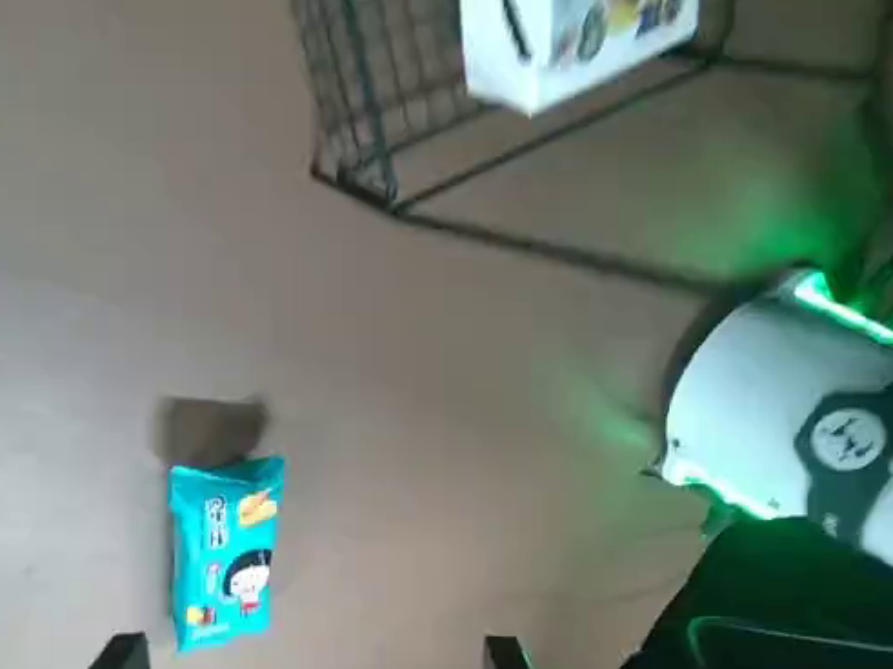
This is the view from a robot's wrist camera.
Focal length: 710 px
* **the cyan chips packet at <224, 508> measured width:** 0.046 m
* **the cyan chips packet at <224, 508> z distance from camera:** 0.323 m
